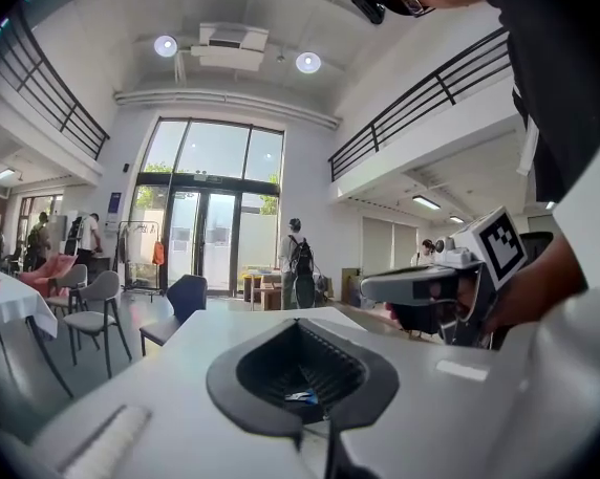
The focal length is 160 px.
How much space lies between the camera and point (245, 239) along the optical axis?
3539 mm

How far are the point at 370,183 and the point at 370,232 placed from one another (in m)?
2.300

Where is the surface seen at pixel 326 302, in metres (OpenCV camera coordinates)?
(0.658, 1.541, 3.688)

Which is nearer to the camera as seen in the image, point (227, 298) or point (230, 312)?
point (230, 312)

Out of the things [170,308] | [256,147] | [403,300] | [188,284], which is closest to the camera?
[403,300]

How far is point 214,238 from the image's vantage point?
328.2 centimetres

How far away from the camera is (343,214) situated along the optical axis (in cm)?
435.1

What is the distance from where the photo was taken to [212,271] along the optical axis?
321.6cm

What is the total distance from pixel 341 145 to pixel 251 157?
8.025ft

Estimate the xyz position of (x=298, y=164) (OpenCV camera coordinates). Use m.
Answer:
(-0.037, -1.987, 3.942)

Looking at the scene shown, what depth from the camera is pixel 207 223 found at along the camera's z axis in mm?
3252

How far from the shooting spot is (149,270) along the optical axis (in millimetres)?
2648

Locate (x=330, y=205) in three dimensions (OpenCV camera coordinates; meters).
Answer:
(0.838, -0.914, 4.212)

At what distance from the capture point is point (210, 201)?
331.0 centimetres

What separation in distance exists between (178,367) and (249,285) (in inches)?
120.77

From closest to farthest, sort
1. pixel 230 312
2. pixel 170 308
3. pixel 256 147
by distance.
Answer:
pixel 230 312 → pixel 170 308 → pixel 256 147

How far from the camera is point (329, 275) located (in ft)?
13.240

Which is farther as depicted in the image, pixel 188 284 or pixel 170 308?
pixel 170 308

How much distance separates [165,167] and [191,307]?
3754 mm

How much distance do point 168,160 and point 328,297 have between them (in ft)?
17.201

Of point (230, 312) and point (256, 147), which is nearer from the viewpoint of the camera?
point (230, 312)

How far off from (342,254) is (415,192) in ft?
8.066

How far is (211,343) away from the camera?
0.407 m
